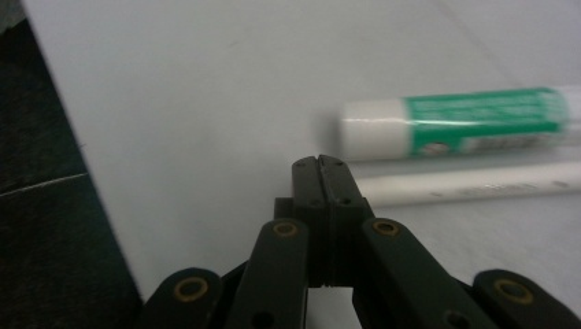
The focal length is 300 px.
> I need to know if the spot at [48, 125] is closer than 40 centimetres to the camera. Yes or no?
yes
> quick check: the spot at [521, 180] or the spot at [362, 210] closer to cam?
spot at [362, 210]
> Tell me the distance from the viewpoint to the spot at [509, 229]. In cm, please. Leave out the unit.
12.6
